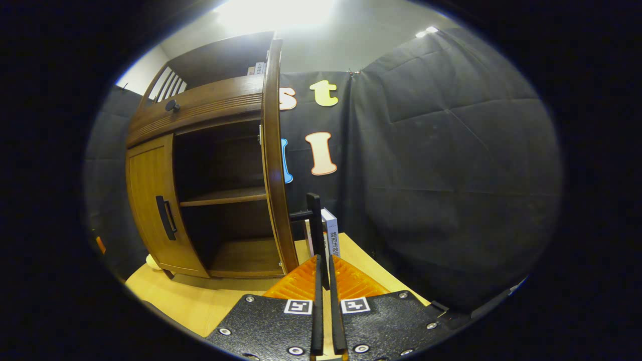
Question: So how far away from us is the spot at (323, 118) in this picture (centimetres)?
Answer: 111.7 centimetres

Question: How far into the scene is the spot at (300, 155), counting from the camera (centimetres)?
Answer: 112.8 centimetres

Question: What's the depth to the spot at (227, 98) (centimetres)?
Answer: 30.9 centimetres

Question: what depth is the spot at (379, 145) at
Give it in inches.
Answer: 32.9 inches

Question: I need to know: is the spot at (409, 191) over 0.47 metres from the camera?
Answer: Yes

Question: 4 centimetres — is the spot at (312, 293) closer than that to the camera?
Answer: No

